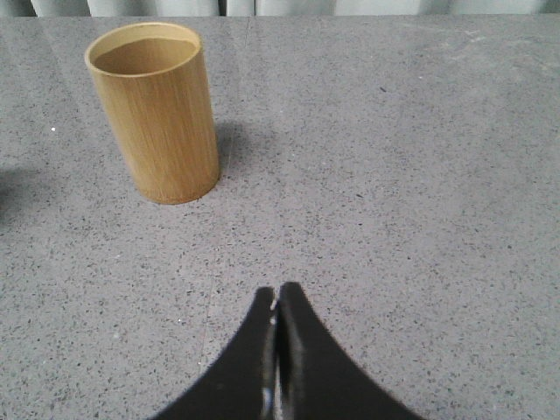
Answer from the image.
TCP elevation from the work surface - 17.6 cm
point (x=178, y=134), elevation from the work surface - 7.6 cm
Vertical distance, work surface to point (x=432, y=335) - 0.0 cm
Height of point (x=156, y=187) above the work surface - 2.5 cm
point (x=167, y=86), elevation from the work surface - 11.8 cm
